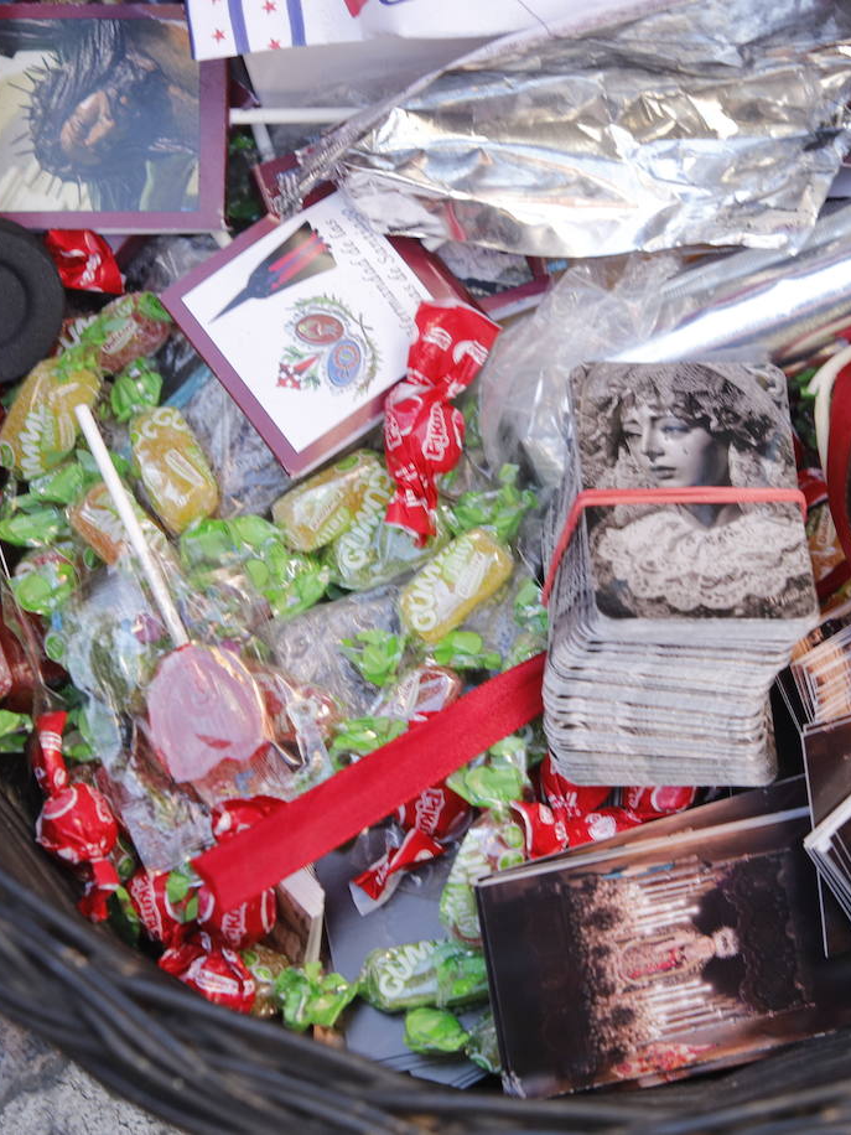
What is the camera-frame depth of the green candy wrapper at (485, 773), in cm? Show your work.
Edges: (448, 788), (532, 734)
Actual span across the view ≈ 2.5 cm
Apparent span = √((532 − 448)² + (788 − 734)²) = 100 px
Focal length ≈ 2200 px
Distance from the camera = focal length × actual span ÷ apparent span = 2200 × 2.5 ÷ 100 = 55.0 cm
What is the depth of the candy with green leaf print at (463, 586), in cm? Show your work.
Edges: (405, 630), (502, 540)
Actual span across the view ≈ 3.4 cm
Apparent span = √((502 − 405)² + (630 − 540)²) = 132 px
Distance from the camera = focal length × actual span ÷ apparent span = 2200 × 3.4 ÷ 132 = 56.7 cm
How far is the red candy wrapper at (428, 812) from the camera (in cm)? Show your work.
Edges: (405, 831), (459, 795)
Actual span across the view ≈ 1.7 cm
Apparent span = √((459 − 405)² + (831 − 795)²) = 65 px
Distance from the camera = focal length × actual span ÷ apparent span = 2200 × 1.7 ÷ 65 = 57.5 cm
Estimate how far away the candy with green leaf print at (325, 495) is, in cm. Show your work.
Edges: (284, 535), (385, 467)
Actual span across the view ≈ 3.2 cm
Apparent span = √((385 − 284)² + (535 − 467)²) = 122 px
Distance from the camera = focal length × actual span ÷ apparent span = 2200 × 3.2 ÷ 122 = 57.7 cm
